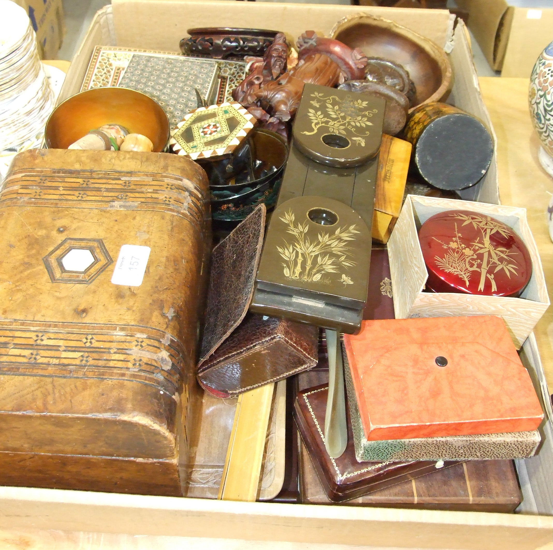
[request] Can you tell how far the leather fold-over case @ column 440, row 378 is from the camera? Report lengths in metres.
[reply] 0.827 m
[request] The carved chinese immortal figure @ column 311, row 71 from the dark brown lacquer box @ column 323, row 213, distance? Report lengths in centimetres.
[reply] 31.2 cm
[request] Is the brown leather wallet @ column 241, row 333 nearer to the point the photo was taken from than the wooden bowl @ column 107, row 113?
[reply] yes
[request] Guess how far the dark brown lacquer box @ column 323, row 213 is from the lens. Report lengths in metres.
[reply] 0.867 m
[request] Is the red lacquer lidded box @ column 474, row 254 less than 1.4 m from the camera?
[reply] yes
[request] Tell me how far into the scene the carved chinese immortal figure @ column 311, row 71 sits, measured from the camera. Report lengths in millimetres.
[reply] 1090 mm
